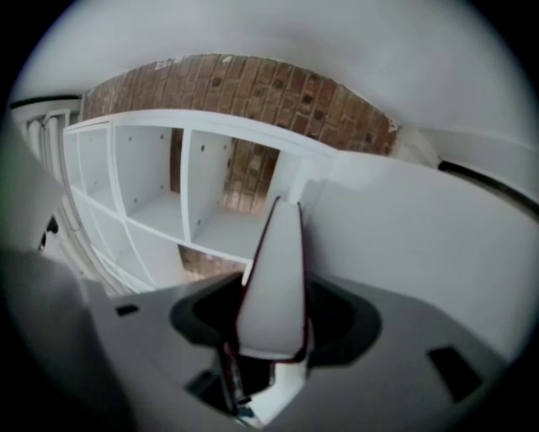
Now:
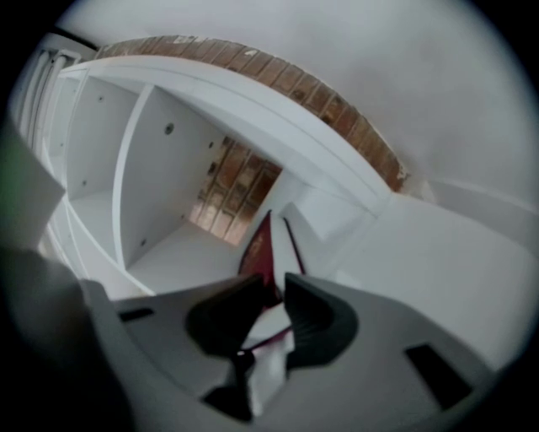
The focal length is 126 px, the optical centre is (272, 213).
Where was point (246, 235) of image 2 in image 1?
[265, 211]
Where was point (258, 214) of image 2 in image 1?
[270, 190]
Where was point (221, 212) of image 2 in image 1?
[243, 194]
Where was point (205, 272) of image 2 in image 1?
[239, 236]
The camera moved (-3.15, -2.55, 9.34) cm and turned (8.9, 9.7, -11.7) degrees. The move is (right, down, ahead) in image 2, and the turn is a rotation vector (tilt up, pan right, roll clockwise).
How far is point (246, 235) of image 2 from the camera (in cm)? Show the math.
Match in image 1: (265, 211)
Lens distortion: small
With the camera's turn undone = (265, 211) rotated by (-8.9, -9.7, 11.7) degrees = (242, 227)
Shift in y = 227 - 235 = -8 px, too small to triangulate
Depth ≈ 35.1 cm
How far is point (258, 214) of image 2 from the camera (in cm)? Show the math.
Match in image 1: (270, 190)
Lens distortion: small
With the camera's turn undone = (270, 190) rotated by (-8.9, -9.7, 11.7) degrees = (251, 207)
Shift in x = 251 - 258 = -7 px, too small to triangulate
Depth ≈ 33.2 cm
